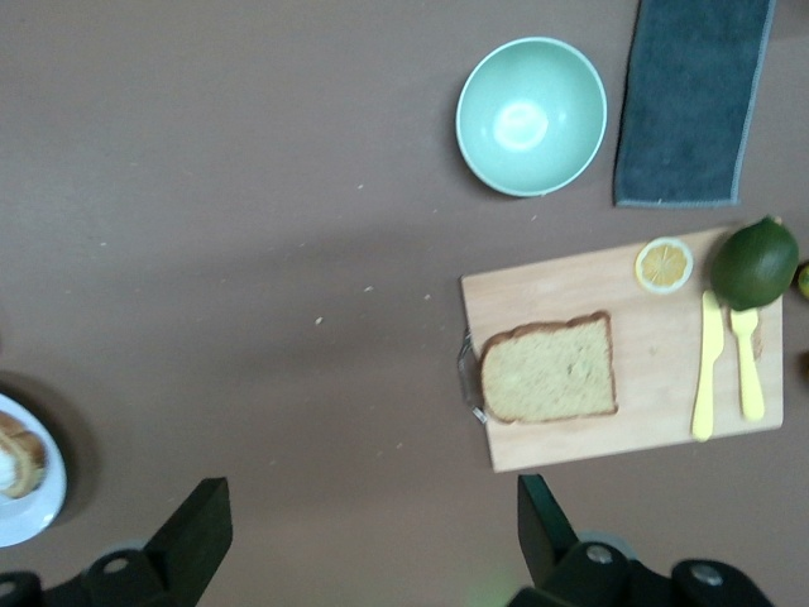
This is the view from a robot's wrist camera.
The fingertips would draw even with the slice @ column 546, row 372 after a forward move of 13.8 in.
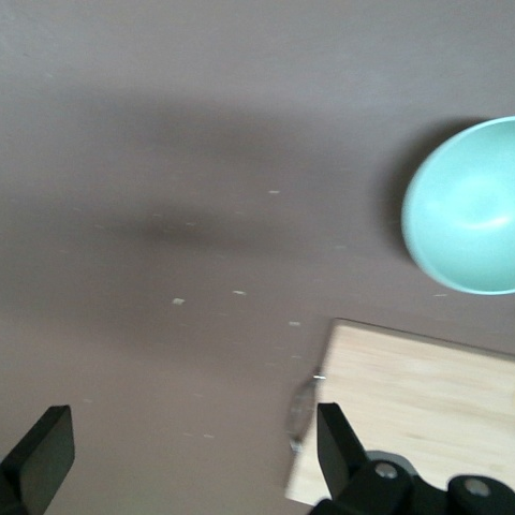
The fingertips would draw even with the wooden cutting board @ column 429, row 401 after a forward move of 9.1 in.
